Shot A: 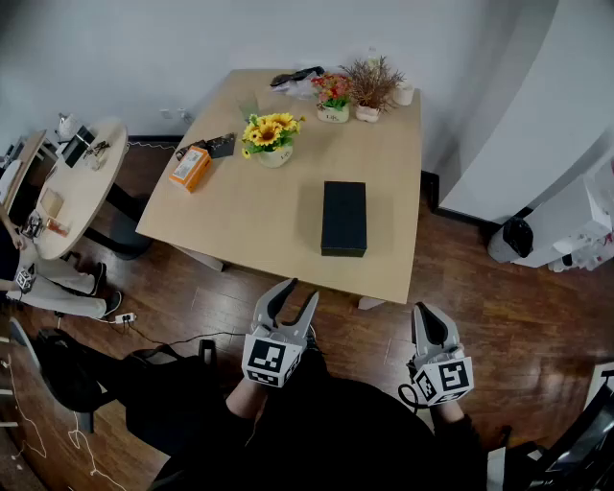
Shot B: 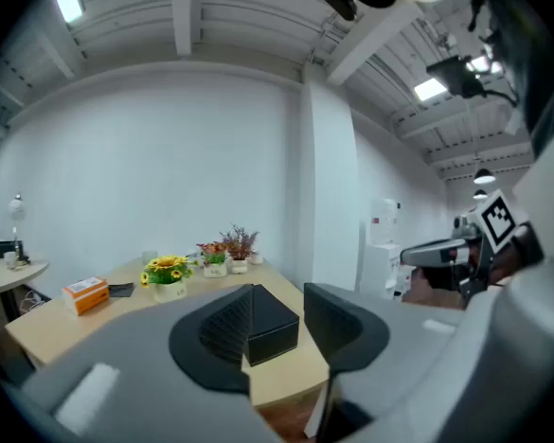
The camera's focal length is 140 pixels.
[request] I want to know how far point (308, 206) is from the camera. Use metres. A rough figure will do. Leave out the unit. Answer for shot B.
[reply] 1.2
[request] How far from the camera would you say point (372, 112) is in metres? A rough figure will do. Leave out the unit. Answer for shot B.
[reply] 1.9
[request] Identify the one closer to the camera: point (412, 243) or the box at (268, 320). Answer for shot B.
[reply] box at (268, 320)
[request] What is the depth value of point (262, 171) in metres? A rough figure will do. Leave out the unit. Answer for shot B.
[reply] 1.2
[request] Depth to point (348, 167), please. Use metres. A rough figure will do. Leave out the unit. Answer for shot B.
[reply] 1.3
